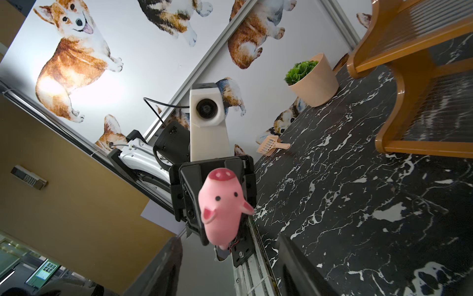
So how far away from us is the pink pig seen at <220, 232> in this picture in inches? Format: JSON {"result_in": 3.6}
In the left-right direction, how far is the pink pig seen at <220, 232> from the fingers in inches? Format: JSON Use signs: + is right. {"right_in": -0.2}
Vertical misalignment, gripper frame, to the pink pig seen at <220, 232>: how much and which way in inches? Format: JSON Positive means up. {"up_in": 0.4}
